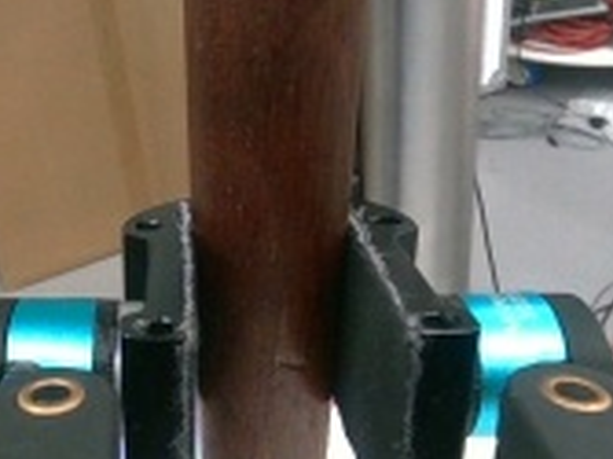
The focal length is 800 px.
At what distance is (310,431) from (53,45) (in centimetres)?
175.0

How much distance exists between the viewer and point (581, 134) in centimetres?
253.6

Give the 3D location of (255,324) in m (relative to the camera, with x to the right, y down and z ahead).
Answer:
(-0.007, 0.012, 0.097)

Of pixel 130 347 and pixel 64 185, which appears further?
pixel 64 185

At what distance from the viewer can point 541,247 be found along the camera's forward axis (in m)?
2.016

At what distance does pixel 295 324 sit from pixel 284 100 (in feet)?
0.090

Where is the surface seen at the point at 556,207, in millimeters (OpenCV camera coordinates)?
(628, -56, 2182)

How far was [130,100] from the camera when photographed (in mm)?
1869

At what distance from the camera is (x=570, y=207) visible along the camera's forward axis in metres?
2.177

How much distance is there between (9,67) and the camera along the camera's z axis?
1.674 metres

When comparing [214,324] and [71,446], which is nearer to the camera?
[71,446]

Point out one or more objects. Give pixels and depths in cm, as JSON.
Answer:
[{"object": "dark wooden handle", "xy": [273, 148], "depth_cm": 8.9}]

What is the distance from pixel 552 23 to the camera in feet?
9.372

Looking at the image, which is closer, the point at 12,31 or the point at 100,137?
the point at 12,31

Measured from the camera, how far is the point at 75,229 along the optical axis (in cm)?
191.8

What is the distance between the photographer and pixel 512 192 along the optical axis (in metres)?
2.259

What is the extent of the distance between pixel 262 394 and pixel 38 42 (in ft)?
5.729

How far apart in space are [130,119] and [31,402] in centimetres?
188.9
